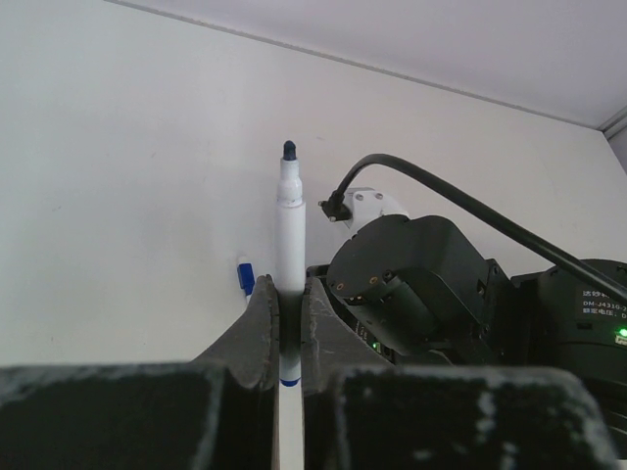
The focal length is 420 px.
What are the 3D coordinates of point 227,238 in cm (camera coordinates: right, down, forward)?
(-9.1, 0.4, 44.5)

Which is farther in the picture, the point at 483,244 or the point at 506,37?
the point at 506,37

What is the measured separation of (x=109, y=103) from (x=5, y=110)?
10.2cm

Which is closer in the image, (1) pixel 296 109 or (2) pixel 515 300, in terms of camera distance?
(2) pixel 515 300

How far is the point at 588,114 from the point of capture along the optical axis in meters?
0.89

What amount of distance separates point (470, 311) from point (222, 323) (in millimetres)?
262

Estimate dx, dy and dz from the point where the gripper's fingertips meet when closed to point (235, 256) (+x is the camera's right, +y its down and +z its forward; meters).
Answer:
(-0.075, 0.004, 0.289)

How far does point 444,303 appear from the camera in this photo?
0.20 metres

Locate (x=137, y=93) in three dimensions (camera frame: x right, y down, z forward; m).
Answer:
(-0.212, -0.171, 0.498)

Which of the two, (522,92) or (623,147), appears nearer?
(522,92)

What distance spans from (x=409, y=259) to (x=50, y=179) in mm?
376

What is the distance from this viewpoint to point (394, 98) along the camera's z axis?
0.69 meters

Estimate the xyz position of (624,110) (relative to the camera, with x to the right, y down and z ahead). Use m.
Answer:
(0.642, -0.258, 0.887)

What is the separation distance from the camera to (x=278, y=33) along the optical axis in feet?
2.16

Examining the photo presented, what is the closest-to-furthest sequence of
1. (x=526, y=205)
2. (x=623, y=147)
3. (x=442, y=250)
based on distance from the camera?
(x=442, y=250)
(x=526, y=205)
(x=623, y=147)

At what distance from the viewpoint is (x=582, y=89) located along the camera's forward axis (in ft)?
2.71

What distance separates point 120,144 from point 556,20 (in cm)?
69.8

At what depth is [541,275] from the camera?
0.753 feet

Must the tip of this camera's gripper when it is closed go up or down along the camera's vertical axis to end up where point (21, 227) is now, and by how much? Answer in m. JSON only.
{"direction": "up", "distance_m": 0.025}

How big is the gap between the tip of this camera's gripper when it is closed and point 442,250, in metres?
0.08

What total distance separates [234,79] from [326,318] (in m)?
0.53

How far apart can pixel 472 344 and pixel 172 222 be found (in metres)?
0.33

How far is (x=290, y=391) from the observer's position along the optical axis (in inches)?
3.17

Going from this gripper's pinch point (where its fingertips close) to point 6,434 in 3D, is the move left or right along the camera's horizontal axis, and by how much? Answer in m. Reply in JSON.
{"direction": "left", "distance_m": 0.016}

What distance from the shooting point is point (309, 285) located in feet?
0.43

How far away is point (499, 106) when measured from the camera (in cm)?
79.1

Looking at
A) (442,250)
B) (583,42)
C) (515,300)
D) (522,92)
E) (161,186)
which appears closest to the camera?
(442,250)
